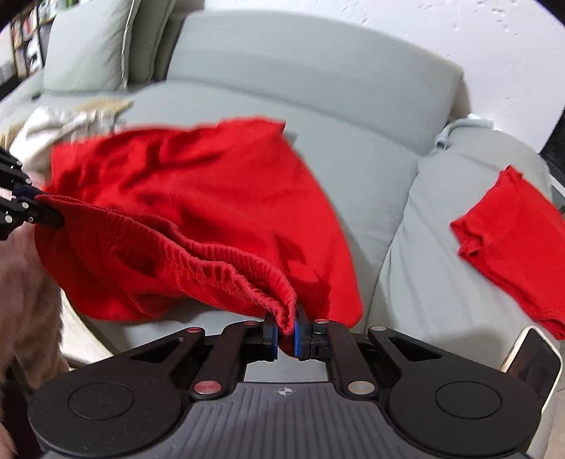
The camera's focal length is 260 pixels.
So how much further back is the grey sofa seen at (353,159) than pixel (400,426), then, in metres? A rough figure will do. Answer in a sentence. From the camera, the grey sofa seen at (353,159) is more distant than pixel (400,426) by 0.42 meters.
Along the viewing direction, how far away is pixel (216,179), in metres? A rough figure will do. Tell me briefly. Looking through the camera, pixel (216,179) is about 0.33 meters away.
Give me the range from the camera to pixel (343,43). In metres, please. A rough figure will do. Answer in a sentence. From where the picture was taken, pixel (343,43) is about 0.51 meters away.
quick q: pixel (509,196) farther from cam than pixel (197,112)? no
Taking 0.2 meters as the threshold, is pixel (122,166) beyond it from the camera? yes
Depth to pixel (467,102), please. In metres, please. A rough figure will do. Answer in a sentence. Seen from the camera, pixel (467,102) lies at a depth of 0.55 meters.
